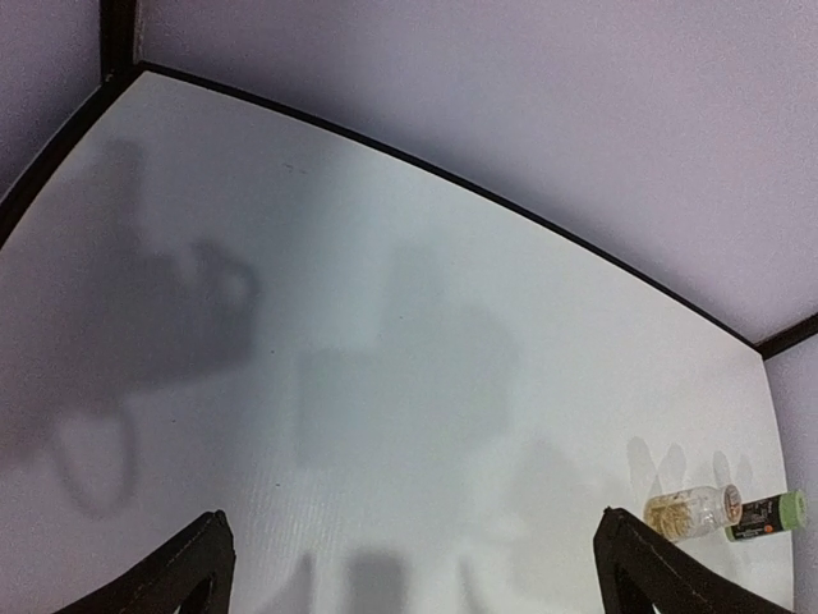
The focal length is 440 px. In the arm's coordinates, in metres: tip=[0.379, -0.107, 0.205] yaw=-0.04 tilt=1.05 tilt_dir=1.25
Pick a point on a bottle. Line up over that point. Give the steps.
Bottle: at (694, 512)
Spot straight below the gripper: (277, 546)
Gap right in the image ≈ 0.350 m
Gap up in the image ≈ 0.001 m
Image right, in the arm's axes = (cos(yaw), sin(yaw)) = (cos(-0.04), sin(-0.04)) = (0.999, -0.040)
Image up, in the arm's axes = (-sin(yaw), cos(yaw)) = (0.040, 0.999)
Move = gap right × image right + gap up × image up = 0.350 × (0.999, -0.040) + 0.001 × (0.040, 0.999) = (0.350, -0.013) m
Goal = tip + move = (0.379, -0.107) + (0.350, -0.013) = (0.729, -0.120) m
Distance to move = √(0.350² + (-0.013)²) = 0.350 m
Lined up already (within 0.02 m)? 0.350 ≥ 0.02, so no
